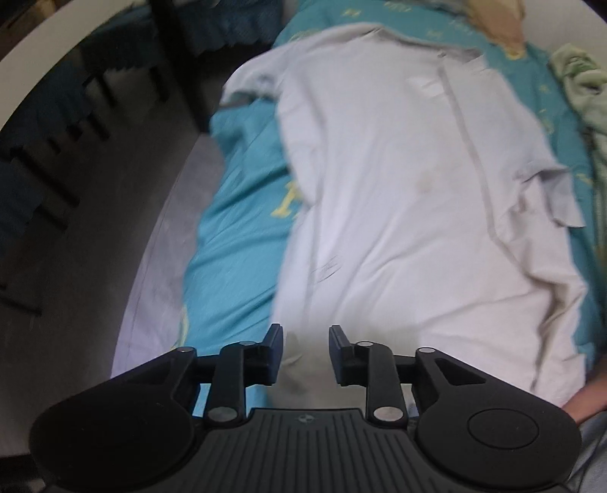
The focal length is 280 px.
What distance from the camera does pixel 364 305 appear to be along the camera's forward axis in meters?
0.273

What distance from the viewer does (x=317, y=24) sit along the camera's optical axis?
475 millimetres

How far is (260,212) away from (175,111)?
913 mm

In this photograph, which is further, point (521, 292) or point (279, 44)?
point (279, 44)

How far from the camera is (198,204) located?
781 millimetres

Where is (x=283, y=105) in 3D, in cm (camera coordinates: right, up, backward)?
(-3.0, 21.6, -34.3)

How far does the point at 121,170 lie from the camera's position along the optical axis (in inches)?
32.77

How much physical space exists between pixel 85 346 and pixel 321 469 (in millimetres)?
976

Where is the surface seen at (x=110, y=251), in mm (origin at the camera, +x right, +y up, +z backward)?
(-624, 42, -754)

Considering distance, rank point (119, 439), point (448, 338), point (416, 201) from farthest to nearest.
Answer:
1. point (416, 201)
2. point (448, 338)
3. point (119, 439)

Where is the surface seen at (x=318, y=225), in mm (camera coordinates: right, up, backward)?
(12, 42, -297)

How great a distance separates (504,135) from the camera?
1.100ft

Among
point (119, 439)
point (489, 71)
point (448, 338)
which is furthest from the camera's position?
point (489, 71)

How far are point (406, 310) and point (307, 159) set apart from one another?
19.1 cm

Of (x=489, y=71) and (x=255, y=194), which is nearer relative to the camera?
(x=255, y=194)

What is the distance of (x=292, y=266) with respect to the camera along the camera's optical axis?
288 mm

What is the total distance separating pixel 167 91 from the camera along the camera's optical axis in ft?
2.972

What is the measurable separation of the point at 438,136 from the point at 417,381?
357mm

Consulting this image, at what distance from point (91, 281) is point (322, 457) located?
97.5 centimetres

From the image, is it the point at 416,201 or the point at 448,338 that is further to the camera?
the point at 416,201

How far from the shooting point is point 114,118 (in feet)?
3.010

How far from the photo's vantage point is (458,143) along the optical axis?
1.086 ft

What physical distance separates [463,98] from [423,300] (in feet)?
1.178
